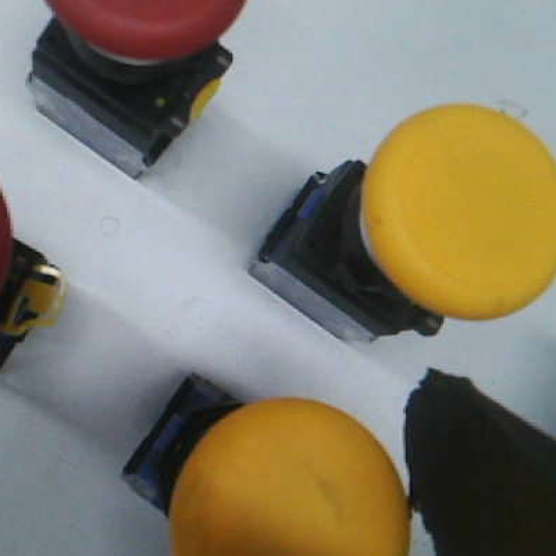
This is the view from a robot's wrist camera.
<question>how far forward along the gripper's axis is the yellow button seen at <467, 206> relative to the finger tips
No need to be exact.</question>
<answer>17 mm</answer>
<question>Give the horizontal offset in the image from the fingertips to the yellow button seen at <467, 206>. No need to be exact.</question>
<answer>46 mm right</answer>
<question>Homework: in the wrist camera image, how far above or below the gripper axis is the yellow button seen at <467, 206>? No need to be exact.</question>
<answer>40 mm up</answer>
